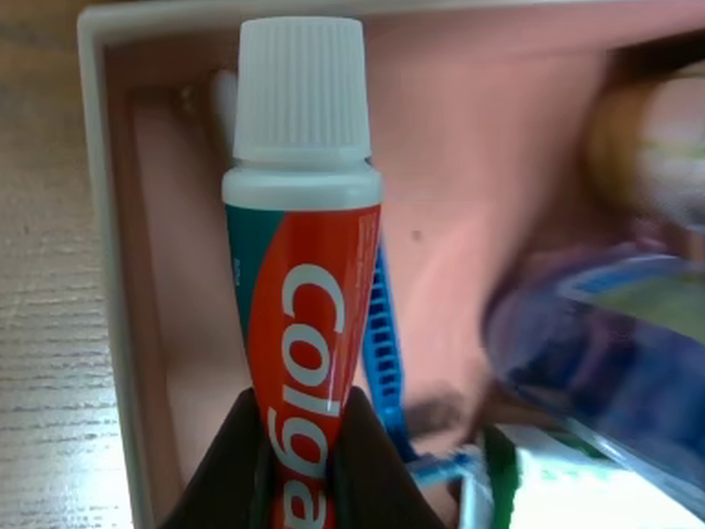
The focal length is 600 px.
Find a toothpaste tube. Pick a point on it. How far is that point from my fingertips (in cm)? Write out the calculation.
Where the fingertips would meet: pixel (282, 420), depth ≈ 9.5 cm
Toothpaste tube: pixel (303, 183), depth ≈ 6.6 cm
Ahead = object depth - fingertip depth = 6.6 - 9.5 = -2.9 cm
Right of the fingertips ≈ 0.3 cm
Down from the fingertips ≈ -3.7 cm
Straight-line distance = √(ahead² + right² + down²) = √((-2.9)² + 0.3² + (-3.7)²) = 4.7 cm
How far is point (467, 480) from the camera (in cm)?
18.0
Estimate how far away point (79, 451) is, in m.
0.17
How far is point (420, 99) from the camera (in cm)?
17.8
